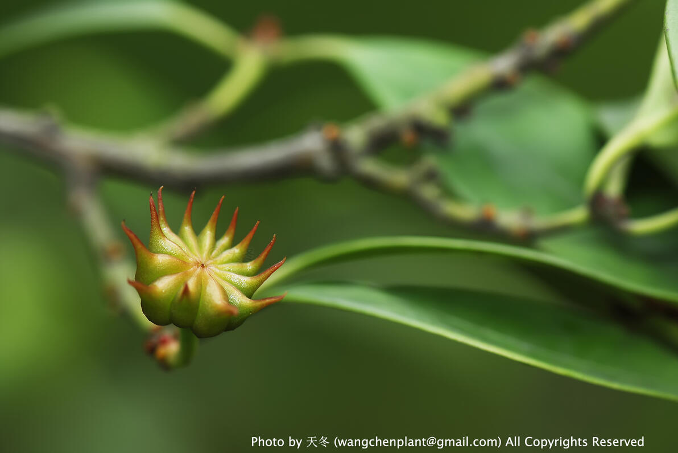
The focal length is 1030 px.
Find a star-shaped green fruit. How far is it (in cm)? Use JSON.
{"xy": [197, 274], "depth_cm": 10.7}
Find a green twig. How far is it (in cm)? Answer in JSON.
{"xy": [219, 95], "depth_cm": 18.2}
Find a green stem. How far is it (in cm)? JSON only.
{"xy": [108, 254], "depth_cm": 15.6}
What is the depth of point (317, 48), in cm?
18.5
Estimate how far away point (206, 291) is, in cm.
10.7
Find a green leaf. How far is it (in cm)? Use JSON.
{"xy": [496, 130], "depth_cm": 16.4}
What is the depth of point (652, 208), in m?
0.151
